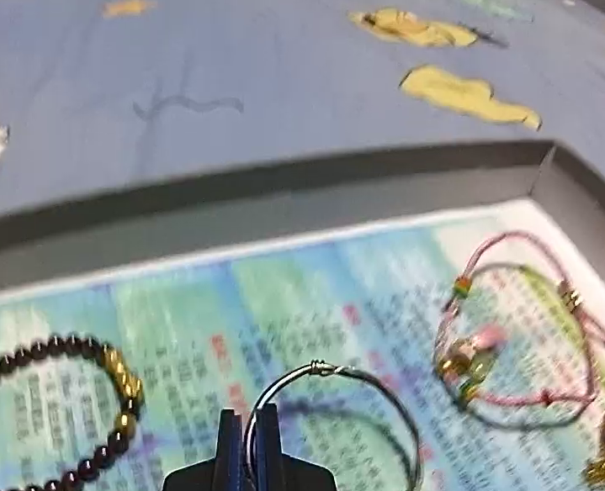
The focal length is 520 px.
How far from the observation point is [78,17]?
35.3cm

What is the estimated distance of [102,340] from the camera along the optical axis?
0.483ft

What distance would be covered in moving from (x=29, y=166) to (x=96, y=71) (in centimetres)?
10.2

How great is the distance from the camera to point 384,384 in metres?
0.152

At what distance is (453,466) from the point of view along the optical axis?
135mm

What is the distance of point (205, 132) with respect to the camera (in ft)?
0.792

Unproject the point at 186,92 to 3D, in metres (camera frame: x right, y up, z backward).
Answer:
(-0.061, 0.084, -0.269)

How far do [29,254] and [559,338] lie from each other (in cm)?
18.7

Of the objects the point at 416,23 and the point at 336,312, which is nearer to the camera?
the point at 336,312

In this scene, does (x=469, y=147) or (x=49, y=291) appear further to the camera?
(x=469, y=147)

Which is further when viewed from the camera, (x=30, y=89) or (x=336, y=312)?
(x=30, y=89)

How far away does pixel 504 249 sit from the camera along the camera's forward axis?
0.674ft

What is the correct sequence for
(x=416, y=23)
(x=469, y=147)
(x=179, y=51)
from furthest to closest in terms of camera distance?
(x=416, y=23), (x=179, y=51), (x=469, y=147)

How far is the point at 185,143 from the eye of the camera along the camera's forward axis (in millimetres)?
232

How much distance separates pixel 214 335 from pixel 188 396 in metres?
0.023

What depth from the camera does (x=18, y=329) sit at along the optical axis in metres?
0.143

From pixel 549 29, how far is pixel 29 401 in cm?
65.2

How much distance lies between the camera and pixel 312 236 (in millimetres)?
192

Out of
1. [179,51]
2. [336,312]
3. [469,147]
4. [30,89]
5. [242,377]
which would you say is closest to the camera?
[242,377]

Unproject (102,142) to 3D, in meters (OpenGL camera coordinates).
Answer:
(-0.092, 0.050, -0.226)

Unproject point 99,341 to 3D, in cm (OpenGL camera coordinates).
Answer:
(-6.1, -2.8, -14.5)

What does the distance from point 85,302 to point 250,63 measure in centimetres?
20.6

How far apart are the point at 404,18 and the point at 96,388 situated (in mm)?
427
